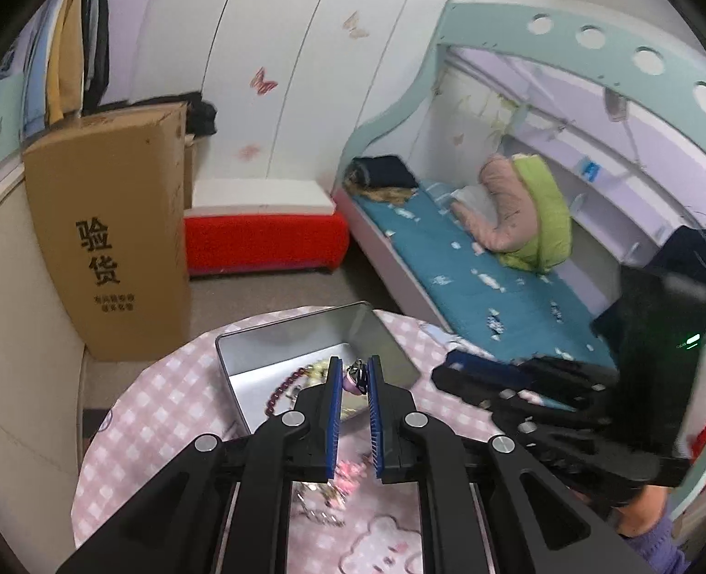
Where along the depth axis is point (353, 426), counting from the camera in metres? Tell me briefly. -> Somewhere near 0.21 m.
Relative to point (382, 243), how far back does point (414, 115) sit in metres? Tell me briefly. -> Looks like 0.21 m.
Roughly how far is point (573, 186) from point (555, 301) in the actual scene in metres? Tell me briefly. -> Approximately 0.77 m.
Does the camera see point (121, 286) at a greater distance than point (573, 186)? -> no
Distance, point (353, 426) to point (382, 243) in metres? Tell me briefly. -> About 1.01 m, straight-line.
